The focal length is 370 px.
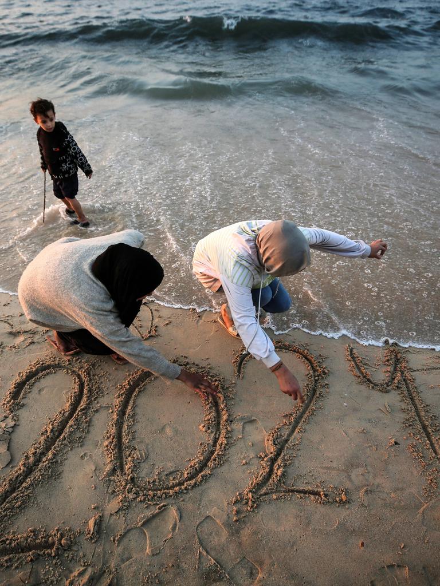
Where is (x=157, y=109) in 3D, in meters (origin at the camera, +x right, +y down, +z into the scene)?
(-1.32, -3.89, 7.86)

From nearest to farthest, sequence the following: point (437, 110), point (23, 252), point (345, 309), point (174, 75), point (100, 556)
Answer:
point (100, 556)
point (345, 309)
point (23, 252)
point (437, 110)
point (174, 75)

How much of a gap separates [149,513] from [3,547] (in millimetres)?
738

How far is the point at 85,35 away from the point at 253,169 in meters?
11.0

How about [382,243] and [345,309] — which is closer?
[382,243]

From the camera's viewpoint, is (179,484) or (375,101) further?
(375,101)

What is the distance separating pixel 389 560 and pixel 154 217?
3984 millimetres

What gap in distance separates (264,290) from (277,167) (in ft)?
11.3

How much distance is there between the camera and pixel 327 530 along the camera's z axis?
6.45 feet

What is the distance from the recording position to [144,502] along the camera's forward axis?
2080mm

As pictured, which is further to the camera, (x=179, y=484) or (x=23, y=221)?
(x=23, y=221)

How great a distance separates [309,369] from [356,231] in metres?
2.22

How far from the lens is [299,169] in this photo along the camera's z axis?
5609 millimetres

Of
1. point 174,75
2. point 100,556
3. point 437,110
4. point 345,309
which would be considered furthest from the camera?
point 174,75

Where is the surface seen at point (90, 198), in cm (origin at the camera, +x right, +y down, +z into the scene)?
(-177, -130, 511)

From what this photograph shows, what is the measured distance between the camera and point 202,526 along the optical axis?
198 cm

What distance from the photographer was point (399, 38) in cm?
1198

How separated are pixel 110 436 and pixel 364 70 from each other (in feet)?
35.1

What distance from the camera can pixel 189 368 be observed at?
2.86 m

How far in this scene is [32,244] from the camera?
4234 millimetres

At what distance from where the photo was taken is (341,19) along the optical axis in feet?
43.8

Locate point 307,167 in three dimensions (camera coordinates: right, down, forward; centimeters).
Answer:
(133, -189, 562)

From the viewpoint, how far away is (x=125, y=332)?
2254mm
